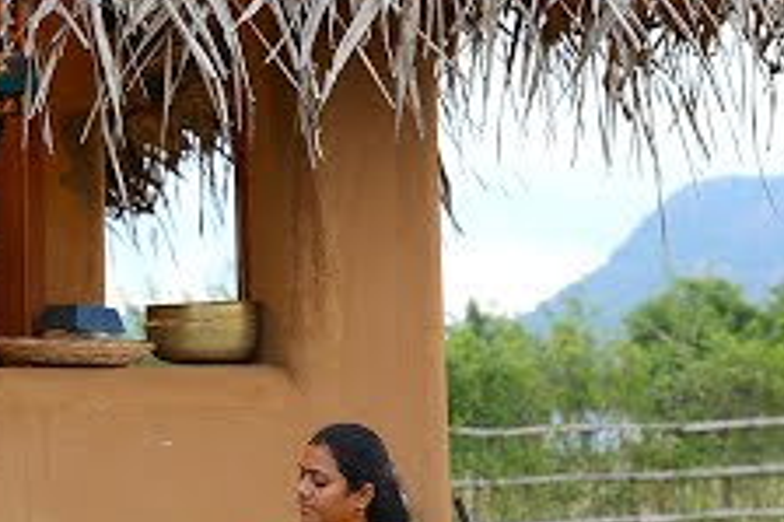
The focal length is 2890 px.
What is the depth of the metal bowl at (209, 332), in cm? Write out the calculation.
Opposite edges: (143, 327), (262, 327)
True size ≈ 32.3 cm
Apparent size = 262 − 143 = 119 px
Depth = focal length × true size / apparent size = 2890 × 32.3 / 119 = 784.4 cm
